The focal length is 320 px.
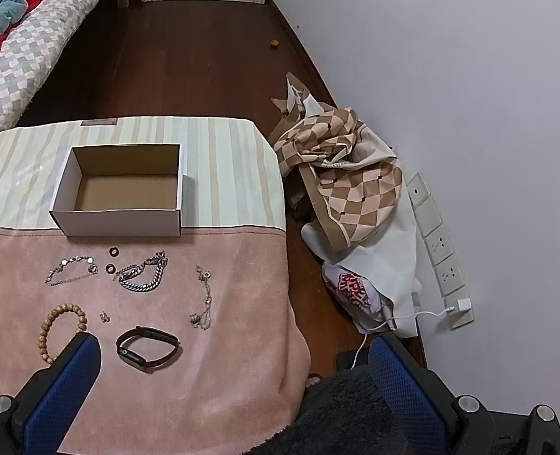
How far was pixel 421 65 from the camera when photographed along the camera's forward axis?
77.3cm

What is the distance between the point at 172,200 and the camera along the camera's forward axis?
1.525ft

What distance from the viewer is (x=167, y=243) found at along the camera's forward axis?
0.430m

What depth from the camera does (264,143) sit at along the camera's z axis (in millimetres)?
568

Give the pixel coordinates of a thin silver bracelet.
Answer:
[71,270]

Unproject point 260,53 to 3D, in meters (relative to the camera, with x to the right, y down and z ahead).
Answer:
(-0.079, -0.957, 1.578)

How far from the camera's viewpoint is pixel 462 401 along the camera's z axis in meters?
0.067

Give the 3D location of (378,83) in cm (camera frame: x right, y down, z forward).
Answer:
(35.6, -49.7, 100.0)

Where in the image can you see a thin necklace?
(206,298)

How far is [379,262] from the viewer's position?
0.804 m

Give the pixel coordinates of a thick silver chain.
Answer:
(142, 276)

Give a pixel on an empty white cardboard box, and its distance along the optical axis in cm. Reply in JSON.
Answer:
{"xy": [120, 197], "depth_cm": 44.5}

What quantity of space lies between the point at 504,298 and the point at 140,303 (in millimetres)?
720

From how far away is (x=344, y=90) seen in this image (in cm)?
123.8

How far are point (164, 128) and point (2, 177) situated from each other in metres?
0.320

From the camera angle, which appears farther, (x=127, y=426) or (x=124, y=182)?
(x=124, y=182)

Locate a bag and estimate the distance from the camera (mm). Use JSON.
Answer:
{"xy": [346, 181], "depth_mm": 915}

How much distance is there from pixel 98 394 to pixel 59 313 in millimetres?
121

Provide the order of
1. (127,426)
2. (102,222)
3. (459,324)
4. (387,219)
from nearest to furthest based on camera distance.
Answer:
(127,426) < (102,222) < (459,324) < (387,219)

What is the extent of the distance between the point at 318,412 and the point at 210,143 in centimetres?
45.2

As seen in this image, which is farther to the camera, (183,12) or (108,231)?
(183,12)

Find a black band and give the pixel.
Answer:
(149, 347)

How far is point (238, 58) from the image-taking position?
1.501m
